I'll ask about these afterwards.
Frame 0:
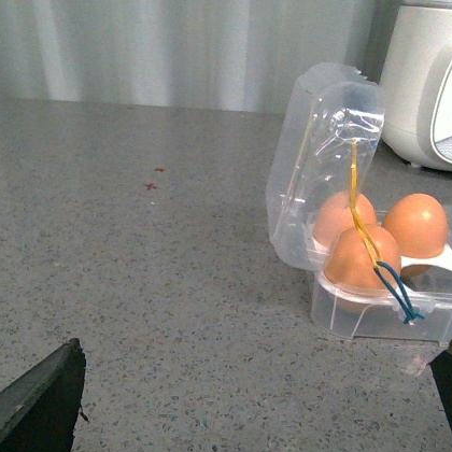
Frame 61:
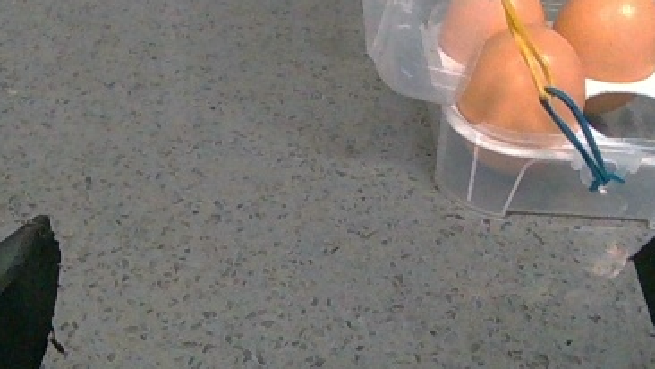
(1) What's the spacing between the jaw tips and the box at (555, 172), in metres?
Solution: About 0.159 m.
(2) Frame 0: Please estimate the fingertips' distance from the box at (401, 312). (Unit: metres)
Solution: About 0.153 m.
